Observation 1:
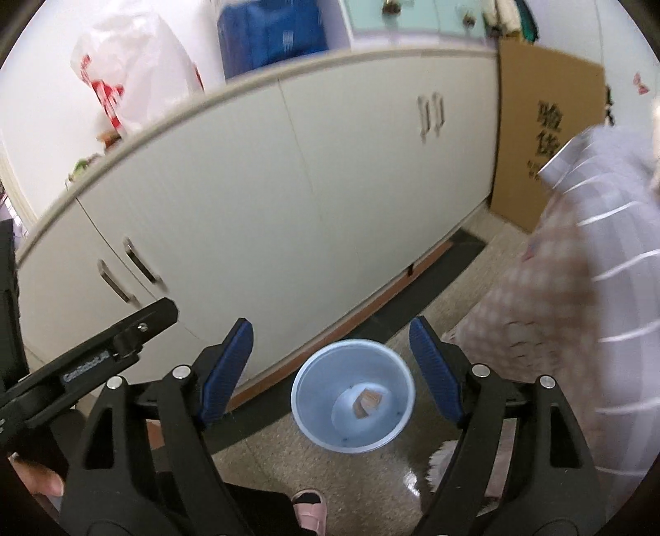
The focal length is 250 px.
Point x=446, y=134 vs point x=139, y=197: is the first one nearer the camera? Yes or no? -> no
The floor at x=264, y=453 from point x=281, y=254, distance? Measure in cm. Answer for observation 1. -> 61.1
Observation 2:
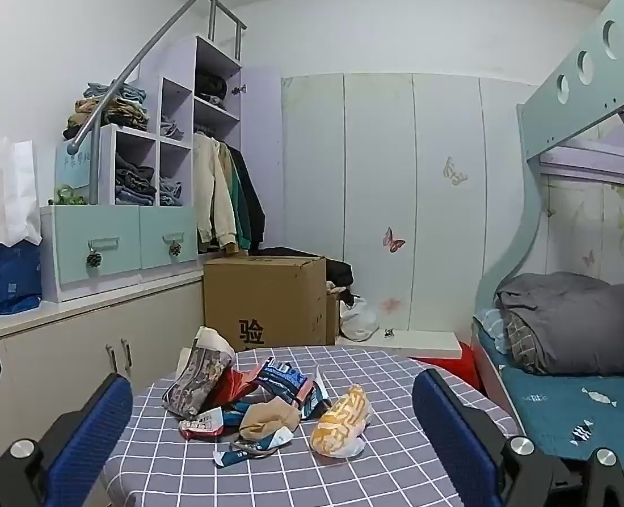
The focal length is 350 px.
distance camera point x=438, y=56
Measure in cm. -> 172.8
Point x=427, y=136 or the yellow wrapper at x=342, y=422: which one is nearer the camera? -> yellow wrapper at x=342, y=422
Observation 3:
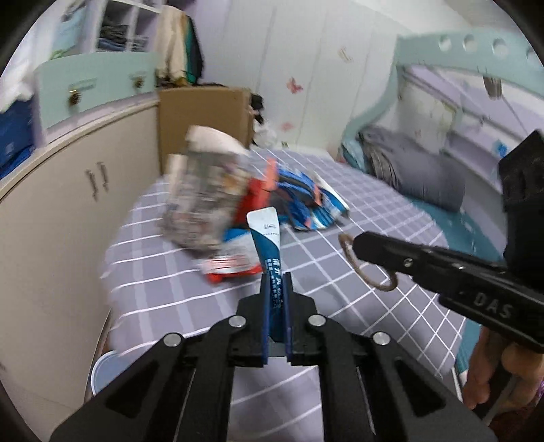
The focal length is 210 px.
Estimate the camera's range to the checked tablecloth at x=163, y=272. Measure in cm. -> 19.2
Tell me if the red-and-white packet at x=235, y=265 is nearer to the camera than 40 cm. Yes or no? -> yes
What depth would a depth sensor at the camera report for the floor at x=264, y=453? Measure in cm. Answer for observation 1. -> 57.2
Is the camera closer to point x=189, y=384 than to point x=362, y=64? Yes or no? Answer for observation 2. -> yes
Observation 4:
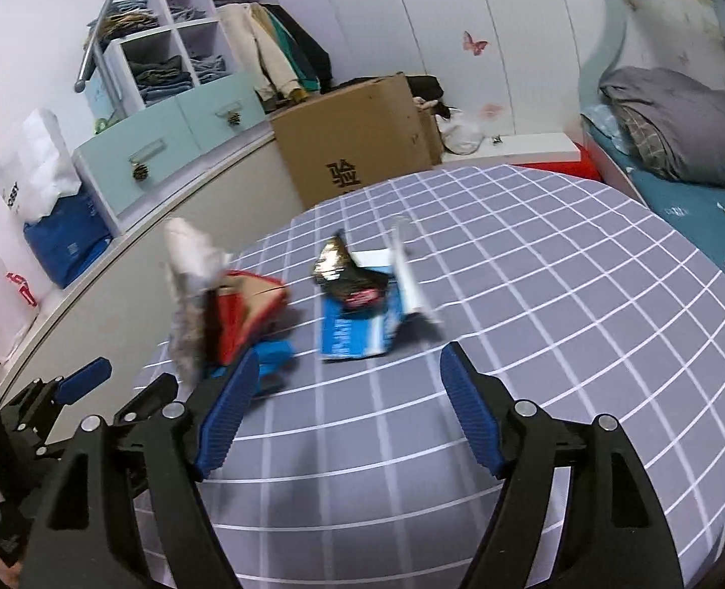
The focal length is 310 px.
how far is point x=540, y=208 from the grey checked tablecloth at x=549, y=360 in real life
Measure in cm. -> 17.9
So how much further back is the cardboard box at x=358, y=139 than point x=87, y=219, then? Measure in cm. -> 31.8
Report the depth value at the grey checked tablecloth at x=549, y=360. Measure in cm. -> 16.0
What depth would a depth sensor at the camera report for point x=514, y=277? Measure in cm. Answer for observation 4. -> 22.0
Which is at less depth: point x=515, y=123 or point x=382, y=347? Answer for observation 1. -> point x=382, y=347
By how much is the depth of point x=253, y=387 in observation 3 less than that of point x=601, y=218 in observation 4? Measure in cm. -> 10.1
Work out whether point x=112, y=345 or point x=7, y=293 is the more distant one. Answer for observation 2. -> point x=112, y=345
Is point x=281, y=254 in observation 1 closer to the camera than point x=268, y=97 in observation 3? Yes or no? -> yes
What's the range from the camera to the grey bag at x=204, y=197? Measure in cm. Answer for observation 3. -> 21.1
